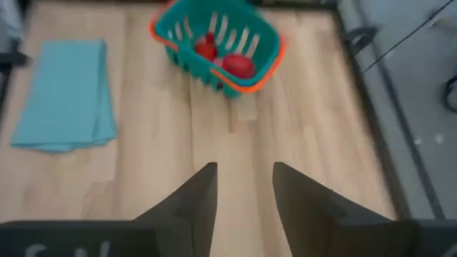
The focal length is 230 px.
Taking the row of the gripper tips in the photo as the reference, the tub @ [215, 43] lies above it.
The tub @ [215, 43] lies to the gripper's left.
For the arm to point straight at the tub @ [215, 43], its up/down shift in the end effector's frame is 54 mm up.
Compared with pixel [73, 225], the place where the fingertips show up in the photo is higher.
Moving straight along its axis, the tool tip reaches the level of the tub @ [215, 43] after 442 mm.
